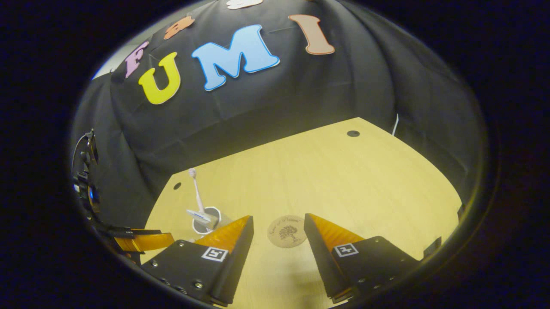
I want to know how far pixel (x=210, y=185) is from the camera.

I'd say 19.4 inches.

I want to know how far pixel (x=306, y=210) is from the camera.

I'd say 11.6 inches.

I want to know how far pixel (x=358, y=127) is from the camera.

I'd say 20.4 inches.

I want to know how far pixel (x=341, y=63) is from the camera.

I'd say 17.2 inches.

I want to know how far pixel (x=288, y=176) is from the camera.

I'd say 16.3 inches.

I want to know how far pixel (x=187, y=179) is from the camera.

I'd say 23.1 inches.

